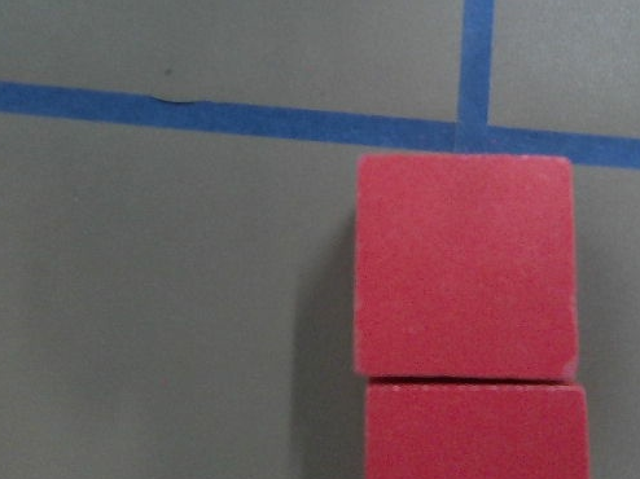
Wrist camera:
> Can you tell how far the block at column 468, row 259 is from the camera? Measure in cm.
14.2 cm from the camera.
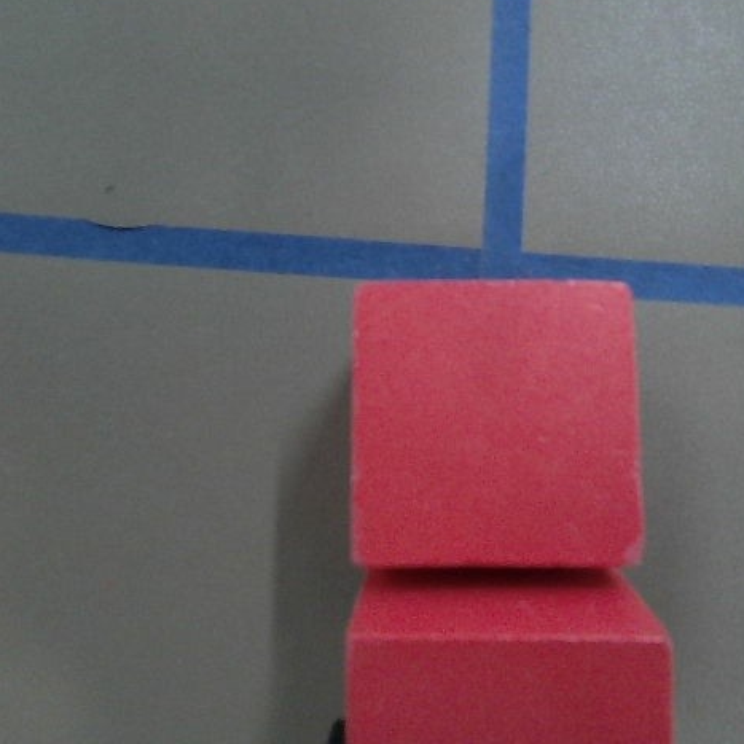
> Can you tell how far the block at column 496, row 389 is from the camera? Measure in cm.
12.8 cm from the camera.
